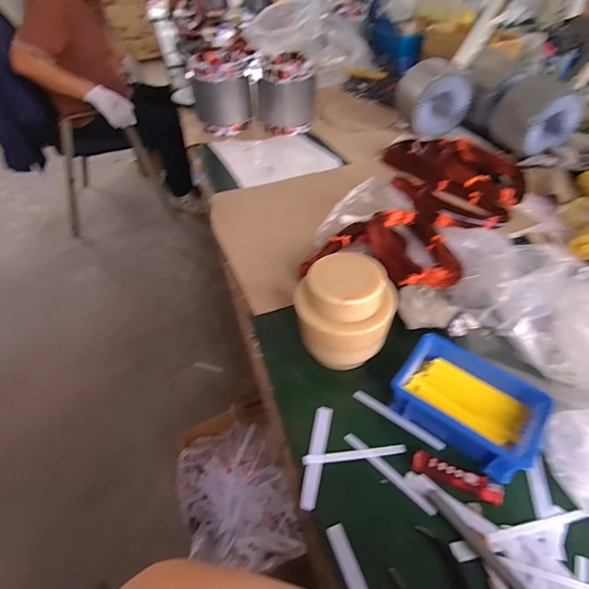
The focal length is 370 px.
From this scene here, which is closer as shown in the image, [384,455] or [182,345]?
[384,455]

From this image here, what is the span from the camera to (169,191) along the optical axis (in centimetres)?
220.7

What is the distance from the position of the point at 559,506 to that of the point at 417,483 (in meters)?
0.140

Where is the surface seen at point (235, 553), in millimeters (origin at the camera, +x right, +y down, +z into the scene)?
(-130, 567, 810)

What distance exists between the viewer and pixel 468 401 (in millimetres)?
413

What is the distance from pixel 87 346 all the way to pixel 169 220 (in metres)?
0.941

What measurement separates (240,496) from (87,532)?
55.9cm

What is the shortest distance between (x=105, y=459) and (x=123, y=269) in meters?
0.955

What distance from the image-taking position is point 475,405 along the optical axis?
0.410 metres

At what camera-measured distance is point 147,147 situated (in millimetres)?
2104

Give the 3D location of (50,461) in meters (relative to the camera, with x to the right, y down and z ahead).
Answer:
(-0.801, 0.548, 1.212)

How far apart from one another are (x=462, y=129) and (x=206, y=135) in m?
0.699

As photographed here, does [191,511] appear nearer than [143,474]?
Yes

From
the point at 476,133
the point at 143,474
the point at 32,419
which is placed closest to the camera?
the point at 476,133

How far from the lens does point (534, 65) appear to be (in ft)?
3.503

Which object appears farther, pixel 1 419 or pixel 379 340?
pixel 1 419

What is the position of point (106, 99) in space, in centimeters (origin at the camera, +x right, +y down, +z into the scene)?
(-81.0, -84.1, 159.6)

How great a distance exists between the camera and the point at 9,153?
66.58 inches

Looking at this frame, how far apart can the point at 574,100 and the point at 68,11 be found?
5.859ft

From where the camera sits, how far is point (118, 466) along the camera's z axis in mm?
1199

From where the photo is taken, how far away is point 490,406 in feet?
1.330

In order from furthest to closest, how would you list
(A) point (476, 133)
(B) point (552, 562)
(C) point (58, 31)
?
1. (C) point (58, 31)
2. (A) point (476, 133)
3. (B) point (552, 562)

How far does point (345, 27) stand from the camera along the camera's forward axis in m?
1.296
